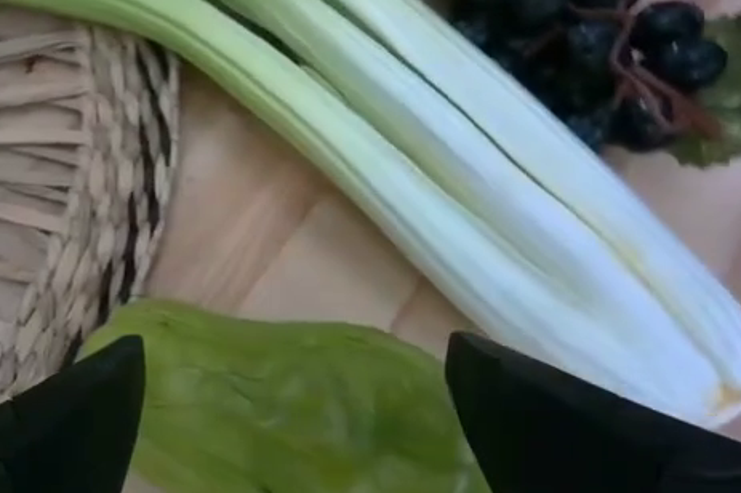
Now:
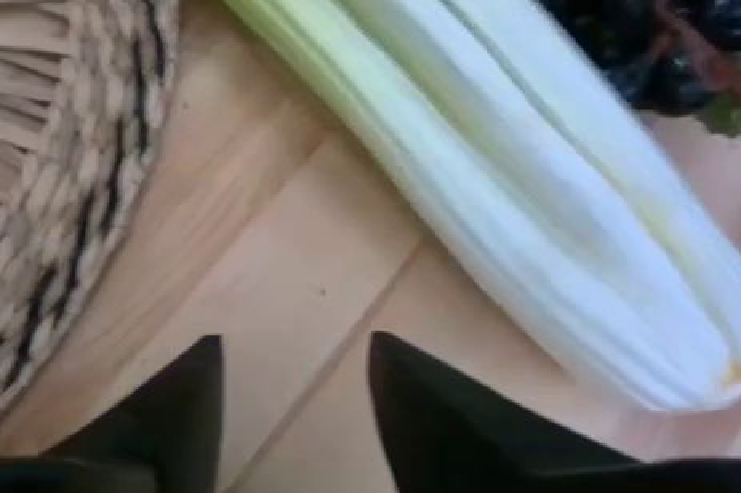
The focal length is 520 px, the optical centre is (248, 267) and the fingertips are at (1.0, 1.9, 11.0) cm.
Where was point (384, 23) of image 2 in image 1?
[370, 101]
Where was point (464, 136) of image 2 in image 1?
[452, 196]
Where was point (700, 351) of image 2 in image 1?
[690, 377]
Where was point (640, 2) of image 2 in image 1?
[597, 56]
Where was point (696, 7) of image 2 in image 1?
[652, 52]
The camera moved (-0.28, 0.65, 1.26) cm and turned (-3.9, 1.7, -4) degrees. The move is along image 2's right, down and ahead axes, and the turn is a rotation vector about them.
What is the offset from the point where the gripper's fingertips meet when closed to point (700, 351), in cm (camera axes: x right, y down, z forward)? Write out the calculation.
Match in image 1: (690, 377)
Lens distortion: small
With the camera's turn undone = (690, 377) rotated by (3.9, -1.7, 4) degrees = (651, 367)
Parallax in x = 651 − 700 = -49 px
Pixels from centre = 651 − 248 = 403 px
Depth = (focal length × move right − pixels from centre × move ahead) / parallax = (520 × (-0.28) − 403 × 1.26) / (-49) = (-145.6 − 507.78) / (-49) = -653.38 / (-49) = 13.3 cm
Right of the camera = (x − centre x) × depth / focal length = (700 − 248) × 13.3 / 520 = 11.6 cm
Down from the camera = (y − centre y) × depth / focal length = (351 − 267) × 13.3 / 520 = 2.1 cm
From the fingertips = (right, down, depth) − fingertips = (11.6, 2.1, 13.3) − (1.0, 1.9, 11.0) = (10.6, 0.2, 2.3) cm
Between the fingers? no
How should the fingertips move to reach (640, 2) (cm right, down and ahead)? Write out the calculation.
Match in image 1: (597, 56)
Lens distortion: small
With the camera's turn undone = (597, 56) rotated by (3.9, -1.7, 4) degrees = (600, 43)
Parallax in y = 43 − 2 = 41 px
Pixels from centre = 43 − 267 = -224 px
Depth = (focal length × move down − pixels from centre × move ahead) / parallax = (520 × 0.65 − (-224) × 1.26) / 41 = (338 − (-282.24)) / 41 = 620.24 / 41 = 15.1 cm
Right of the camera ≈ 11.6 cm
Down from the camera ≈ -7.8 cm
From the fingertips = (right, down, depth) − fingertips = (11.6, -7.8, 15.1) − (1.0, 1.9, 11.0) = (10.6, -9.7, 4.1) cm
Between the fingers? no
